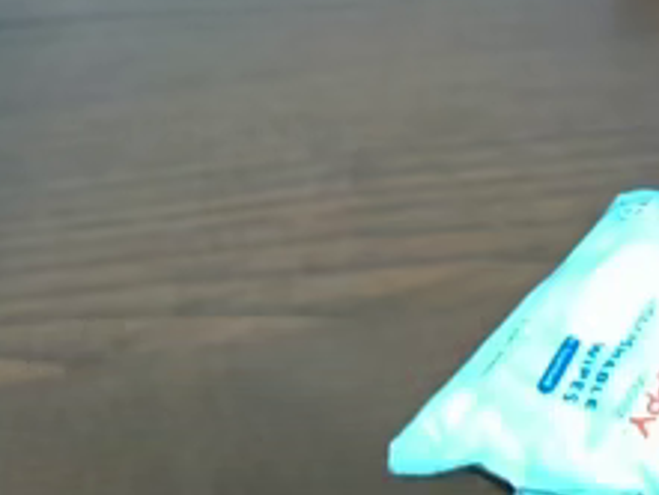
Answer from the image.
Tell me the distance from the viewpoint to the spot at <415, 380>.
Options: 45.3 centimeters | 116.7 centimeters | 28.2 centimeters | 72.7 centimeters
28.2 centimeters
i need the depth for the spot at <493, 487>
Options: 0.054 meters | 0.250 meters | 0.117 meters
0.250 meters
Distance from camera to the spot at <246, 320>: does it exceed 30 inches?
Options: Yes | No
No
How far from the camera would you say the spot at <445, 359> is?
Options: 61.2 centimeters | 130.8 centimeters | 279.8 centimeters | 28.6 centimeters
28.6 centimeters
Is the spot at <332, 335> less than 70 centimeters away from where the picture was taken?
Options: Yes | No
Yes
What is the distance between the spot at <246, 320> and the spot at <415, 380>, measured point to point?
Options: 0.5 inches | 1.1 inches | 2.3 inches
2.3 inches
